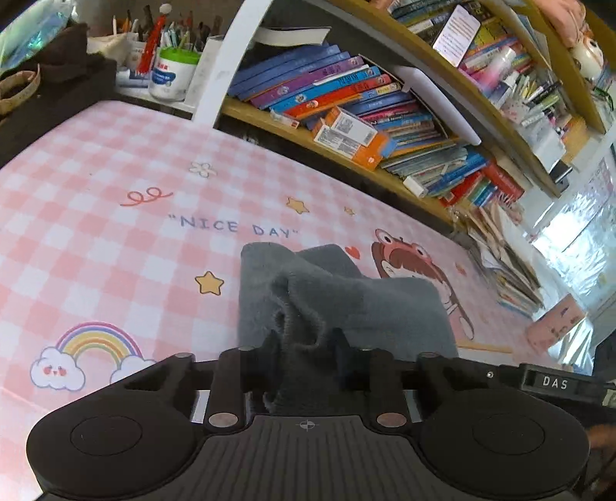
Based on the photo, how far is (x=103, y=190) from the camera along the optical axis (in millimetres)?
237

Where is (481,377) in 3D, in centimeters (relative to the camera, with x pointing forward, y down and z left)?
(7.5, 3.5, -5.5)

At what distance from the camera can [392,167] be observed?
62.2 centimetres

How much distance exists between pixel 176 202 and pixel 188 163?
3.54 inches

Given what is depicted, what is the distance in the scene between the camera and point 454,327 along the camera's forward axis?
1.284ft

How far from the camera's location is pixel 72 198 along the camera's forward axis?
208 millimetres

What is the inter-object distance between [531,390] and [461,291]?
377 millimetres

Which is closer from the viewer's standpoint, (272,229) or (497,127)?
(272,229)

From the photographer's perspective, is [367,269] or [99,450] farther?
[367,269]

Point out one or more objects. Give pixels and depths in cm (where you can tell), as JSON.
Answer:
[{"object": "black bar", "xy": [554, 384]}, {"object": "pink checked mat", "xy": [116, 162], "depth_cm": 27.1}]

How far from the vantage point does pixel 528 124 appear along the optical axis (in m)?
0.45

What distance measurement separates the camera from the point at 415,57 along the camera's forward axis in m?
0.47

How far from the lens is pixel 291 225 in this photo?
1.172 feet

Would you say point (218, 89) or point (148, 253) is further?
point (218, 89)

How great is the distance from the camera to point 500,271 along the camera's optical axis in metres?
0.58

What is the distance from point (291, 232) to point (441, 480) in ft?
1.05

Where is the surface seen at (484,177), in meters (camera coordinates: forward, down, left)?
(0.723, -0.268, -0.531)

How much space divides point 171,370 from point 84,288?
0.15 meters
